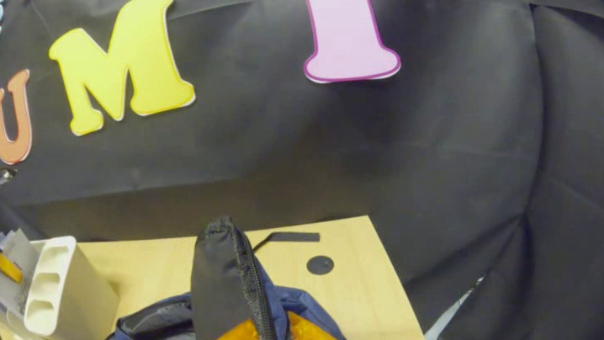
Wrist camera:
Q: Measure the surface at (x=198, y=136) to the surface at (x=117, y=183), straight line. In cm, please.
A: 27.0 centimeters.
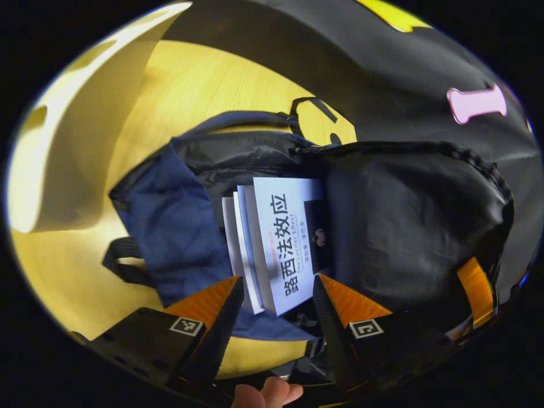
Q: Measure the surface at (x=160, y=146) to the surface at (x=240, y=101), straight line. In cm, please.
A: 16.0 centimeters.
